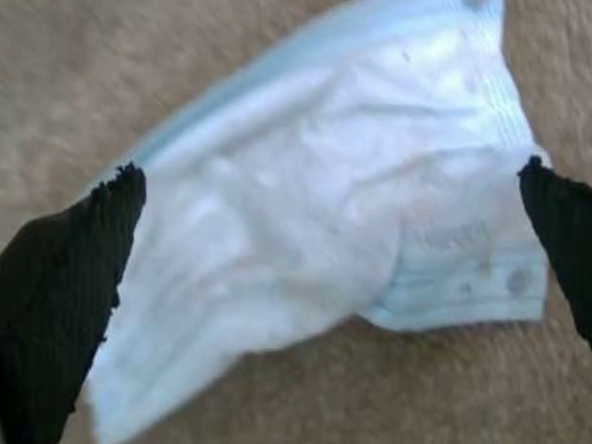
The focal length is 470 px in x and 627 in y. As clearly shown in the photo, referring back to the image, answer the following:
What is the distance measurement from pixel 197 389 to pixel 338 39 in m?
0.10

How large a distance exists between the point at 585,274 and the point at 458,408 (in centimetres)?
6.2

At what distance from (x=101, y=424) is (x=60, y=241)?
8.1 centimetres

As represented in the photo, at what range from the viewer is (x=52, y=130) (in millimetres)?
173

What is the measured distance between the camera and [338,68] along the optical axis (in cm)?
14.3

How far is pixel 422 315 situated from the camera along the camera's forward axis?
151 millimetres

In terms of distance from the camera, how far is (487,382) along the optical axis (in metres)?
0.15

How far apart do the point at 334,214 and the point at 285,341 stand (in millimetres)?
34

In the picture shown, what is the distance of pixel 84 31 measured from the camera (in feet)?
0.56

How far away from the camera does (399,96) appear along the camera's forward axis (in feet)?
0.47

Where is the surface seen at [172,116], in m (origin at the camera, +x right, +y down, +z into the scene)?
(-0.044, -0.029, 0.164)

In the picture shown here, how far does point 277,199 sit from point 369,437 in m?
0.07

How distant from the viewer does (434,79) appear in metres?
0.14

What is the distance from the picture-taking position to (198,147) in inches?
5.69

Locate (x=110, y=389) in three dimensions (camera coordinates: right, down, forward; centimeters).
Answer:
(-6.0, 4.0, 15.3)

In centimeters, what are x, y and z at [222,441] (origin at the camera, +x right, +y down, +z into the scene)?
(-2.4, 5.4, 15.6)

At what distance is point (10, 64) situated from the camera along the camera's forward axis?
175 millimetres
